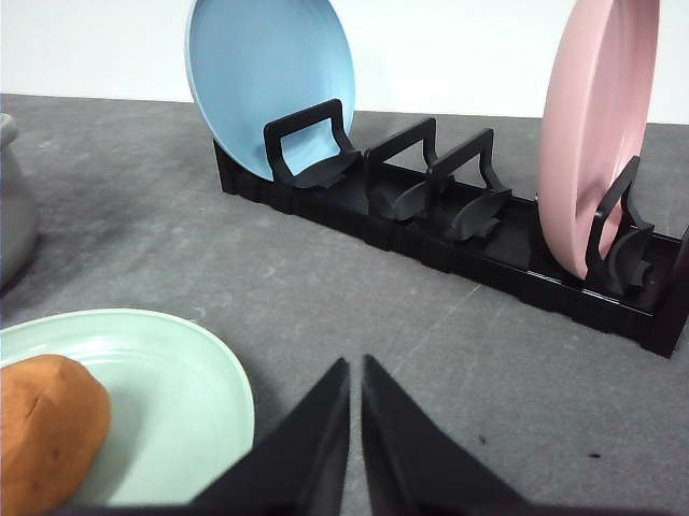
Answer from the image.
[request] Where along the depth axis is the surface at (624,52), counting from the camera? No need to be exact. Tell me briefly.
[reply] Looks like 35 cm.
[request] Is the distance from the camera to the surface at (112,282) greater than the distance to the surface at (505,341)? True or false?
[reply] true
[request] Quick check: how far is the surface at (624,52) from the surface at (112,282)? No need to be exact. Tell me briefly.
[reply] Roughly 41 cm.
